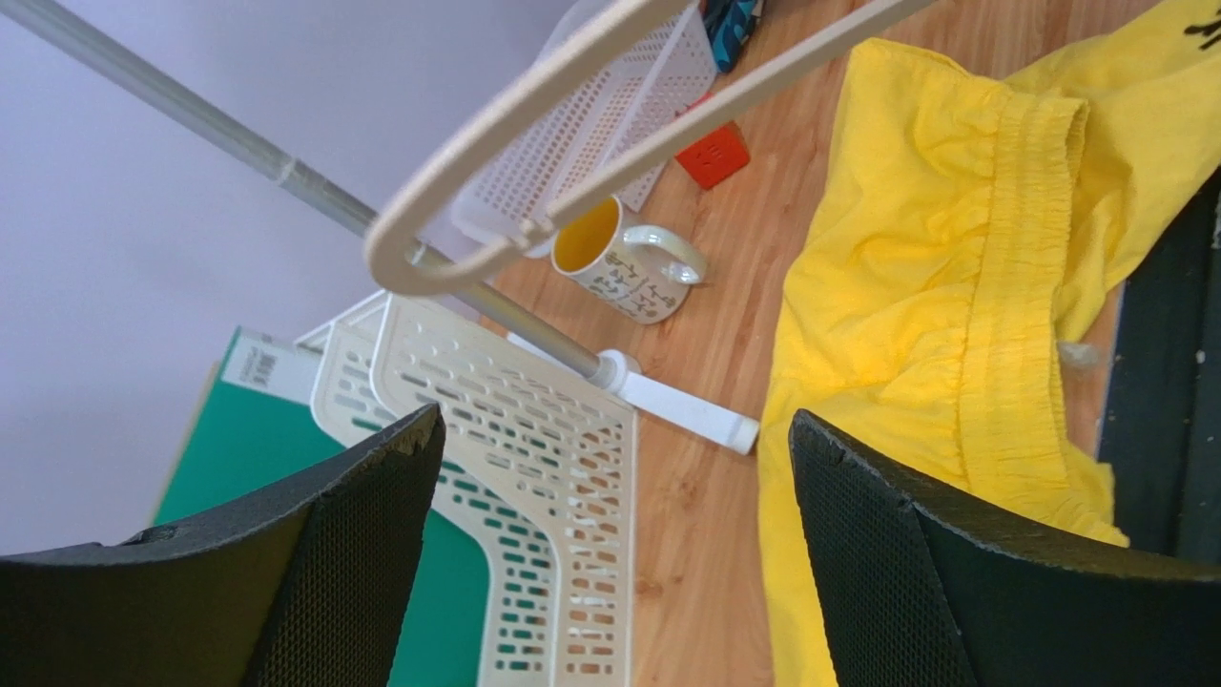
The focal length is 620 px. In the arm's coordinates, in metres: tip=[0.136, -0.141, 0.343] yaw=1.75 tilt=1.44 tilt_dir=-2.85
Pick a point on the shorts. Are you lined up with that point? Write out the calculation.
Shorts: at (932, 287)
Going straight down, the gripper lands at: (971, 601)
Offset right in the image: about 0.034 m (measured parallel to the ground, though from here the point appears left of the landing spot)
Offset up in the image: about 0.199 m
Image right, in the arm's axes = (cos(yaw), sin(yaw)) = (cos(1.75), sin(1.75)) = (-0.178, 0.984)
Image up, in the arm's axes = (-sin(yaw), cos(yaw)) = (-0.984, -0.178)
Move = offset right * image right + offset up * image up = 0.034 * (-0.178, 0.984) + 0.199 * (-0.984, -0.178) = (-0.202, -0.002) m
New position = tip + move = (0.136, -0.141) + (-0.202, -0.002) = (-0.066, -0.143) m
Distance to move = sqrt((-0.202)^2 + (-0.002)^2) = 0.202 m
Lined up (within 0.02 m)? 0.202 >= 0.02, so no
